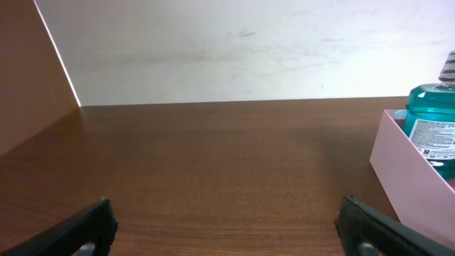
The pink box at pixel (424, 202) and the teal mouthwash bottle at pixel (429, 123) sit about 11 centimeters from each other.
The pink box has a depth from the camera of 23 centimeters.
